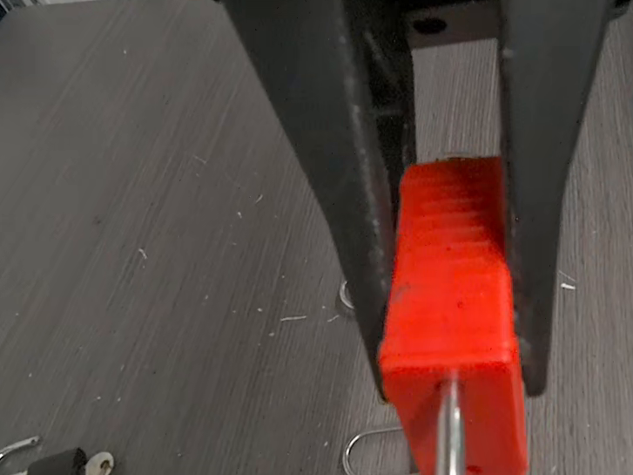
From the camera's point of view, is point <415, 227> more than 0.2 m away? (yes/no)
no
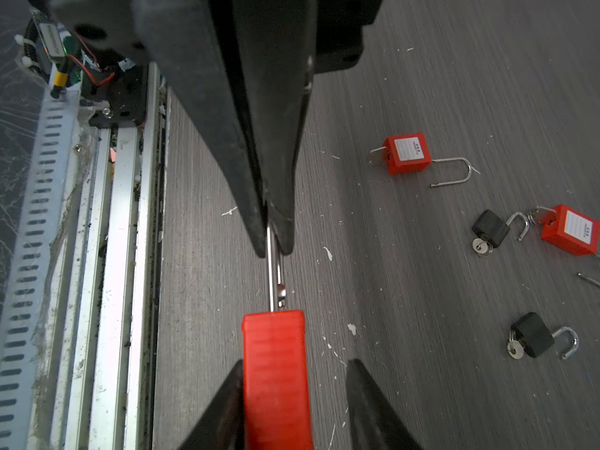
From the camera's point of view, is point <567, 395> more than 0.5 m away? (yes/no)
no
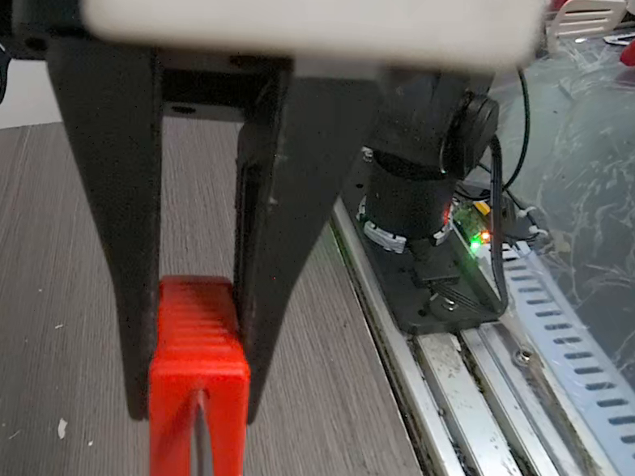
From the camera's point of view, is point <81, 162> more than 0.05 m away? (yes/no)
yes
